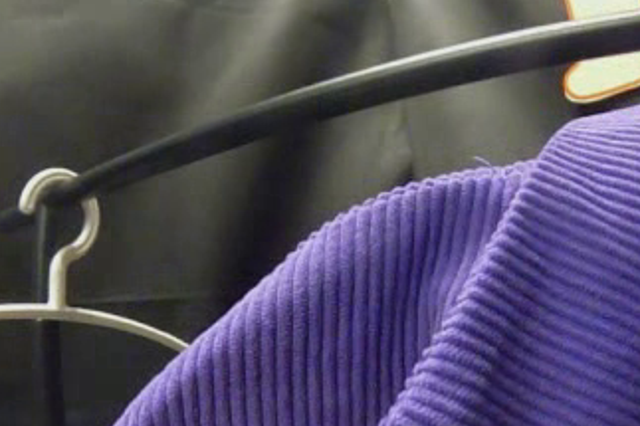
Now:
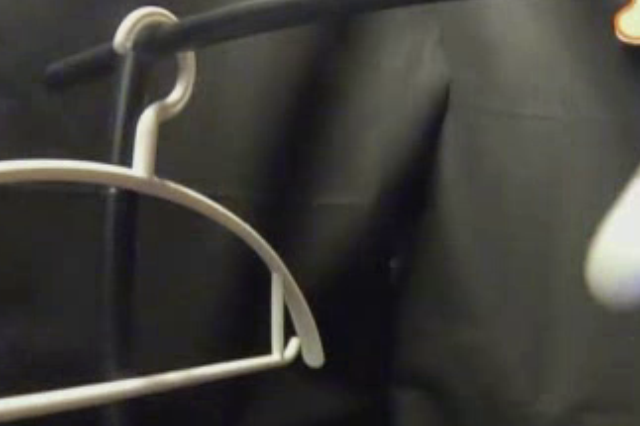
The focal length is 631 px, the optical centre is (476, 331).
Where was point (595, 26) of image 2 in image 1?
[547, 90]
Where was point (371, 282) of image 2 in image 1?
hidden
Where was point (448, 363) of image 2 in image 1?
hidden
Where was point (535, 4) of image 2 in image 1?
[488, 73]
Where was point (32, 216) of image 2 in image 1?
[20, 324]
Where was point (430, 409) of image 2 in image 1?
out of view
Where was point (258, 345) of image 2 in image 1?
hidden
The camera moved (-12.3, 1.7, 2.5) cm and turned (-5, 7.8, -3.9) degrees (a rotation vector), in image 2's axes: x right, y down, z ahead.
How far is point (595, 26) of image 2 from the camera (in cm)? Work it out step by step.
Same point in image 1: (547, 90)
Lens distortion: too large to triangulate
Depth ≈ 62.8 cm
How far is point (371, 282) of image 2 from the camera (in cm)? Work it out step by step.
Same point in image 1: hidden, so can't triangulate
Depth ≈ 63.6 cm
